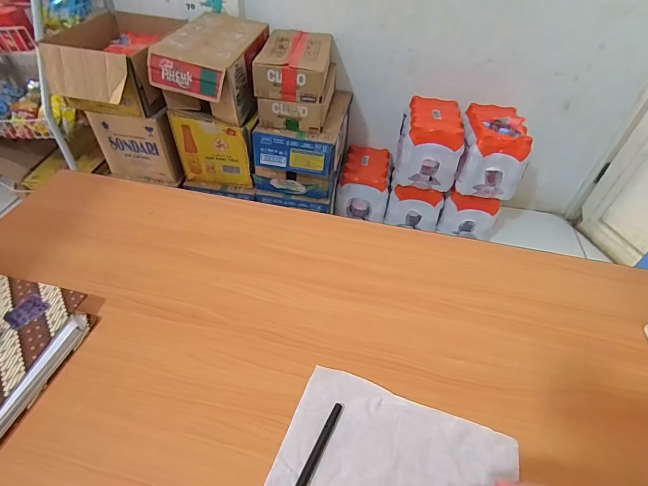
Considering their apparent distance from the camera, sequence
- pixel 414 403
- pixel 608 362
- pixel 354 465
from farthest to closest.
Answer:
pixel 608 362 → pixel 414 403 → pixel 354 465

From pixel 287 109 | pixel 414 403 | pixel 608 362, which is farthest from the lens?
pixel 287 109

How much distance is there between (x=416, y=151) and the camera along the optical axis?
1.309 m

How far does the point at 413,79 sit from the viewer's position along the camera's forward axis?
1473 mm

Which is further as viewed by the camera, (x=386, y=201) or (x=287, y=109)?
(x=386, y=201)

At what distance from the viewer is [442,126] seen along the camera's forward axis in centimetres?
127.3

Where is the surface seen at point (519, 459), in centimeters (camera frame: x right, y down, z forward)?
(16.3, 18.1, 31.4)

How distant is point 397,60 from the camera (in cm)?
145.4

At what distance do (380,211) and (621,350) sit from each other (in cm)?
115.1

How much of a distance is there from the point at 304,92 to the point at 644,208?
4.393 ft

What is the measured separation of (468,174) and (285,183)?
649 mm

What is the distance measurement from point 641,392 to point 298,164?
1.034m

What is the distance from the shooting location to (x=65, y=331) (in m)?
0.356

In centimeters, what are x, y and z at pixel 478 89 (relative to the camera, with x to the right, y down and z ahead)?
(59.9, -59.6, 145.2)

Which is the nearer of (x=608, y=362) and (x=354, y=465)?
(x=354, y=465)

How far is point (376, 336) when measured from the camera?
1.304ft

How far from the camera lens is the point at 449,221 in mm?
1486

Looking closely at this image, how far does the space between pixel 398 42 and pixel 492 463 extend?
146.6 cm

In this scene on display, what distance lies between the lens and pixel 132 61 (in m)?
1.123

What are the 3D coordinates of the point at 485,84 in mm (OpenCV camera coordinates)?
(620, -608, 1440)

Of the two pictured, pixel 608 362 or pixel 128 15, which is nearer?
pixel 608 362

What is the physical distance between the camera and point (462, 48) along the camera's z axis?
54.81 inches

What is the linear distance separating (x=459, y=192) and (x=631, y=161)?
0.667 meters
